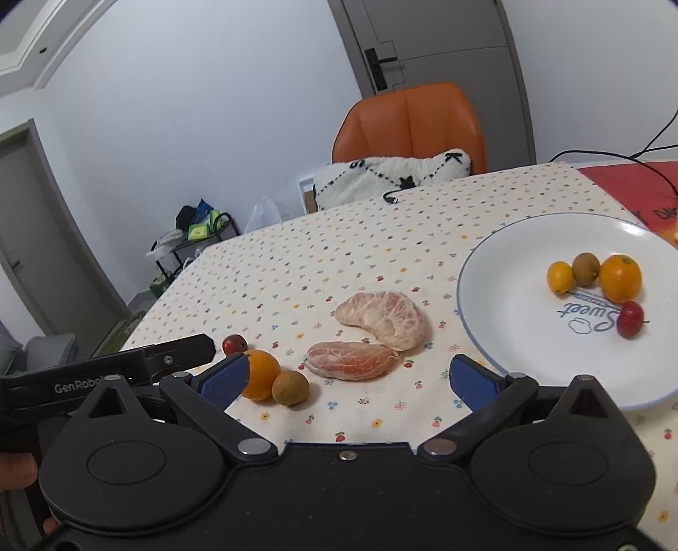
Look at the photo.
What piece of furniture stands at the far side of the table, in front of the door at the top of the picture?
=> An orange chair.
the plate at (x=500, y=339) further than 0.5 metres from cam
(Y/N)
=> N
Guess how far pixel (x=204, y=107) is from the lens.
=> 1.54 metres
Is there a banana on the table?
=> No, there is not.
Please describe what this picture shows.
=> A black gripper is held over a table with a patterned cloth, on which there are various fruits, some loose and some on a white plate, with a chair and doors in the background.
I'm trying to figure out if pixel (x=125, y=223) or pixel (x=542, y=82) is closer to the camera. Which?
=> pixel (x=542, y=82)
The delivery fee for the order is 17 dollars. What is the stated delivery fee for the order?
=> The delivery fee is 17 dollars.
